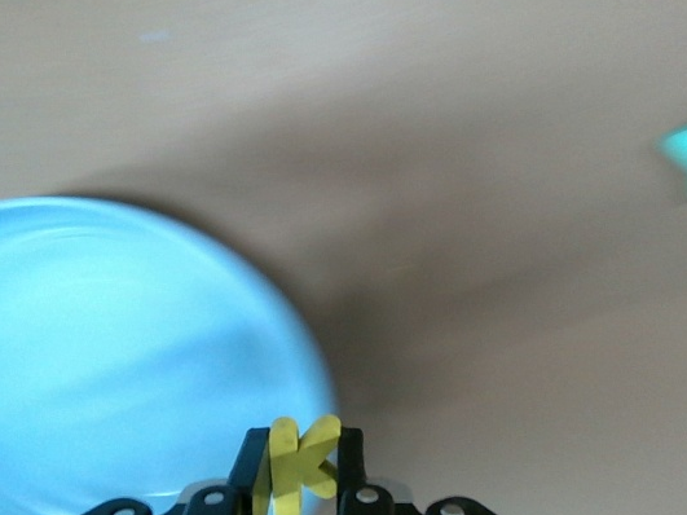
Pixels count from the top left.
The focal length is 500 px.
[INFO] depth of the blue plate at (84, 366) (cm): 21.4
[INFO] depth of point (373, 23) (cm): 18.2
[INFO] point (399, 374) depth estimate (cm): 22.5
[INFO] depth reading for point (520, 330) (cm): 22.0
